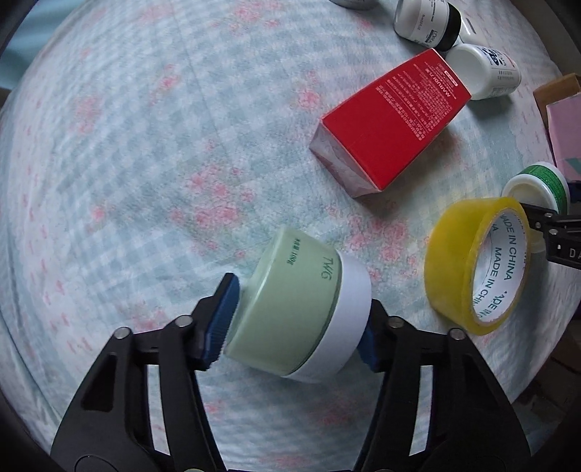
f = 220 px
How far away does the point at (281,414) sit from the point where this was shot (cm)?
12.6 centimeters
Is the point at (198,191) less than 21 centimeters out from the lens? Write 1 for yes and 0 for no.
1
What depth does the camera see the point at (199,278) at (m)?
0.123 meters
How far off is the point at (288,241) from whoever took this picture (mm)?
93 millimeters
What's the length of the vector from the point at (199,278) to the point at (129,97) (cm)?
14.2 centimeters
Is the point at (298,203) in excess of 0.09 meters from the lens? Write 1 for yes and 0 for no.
1
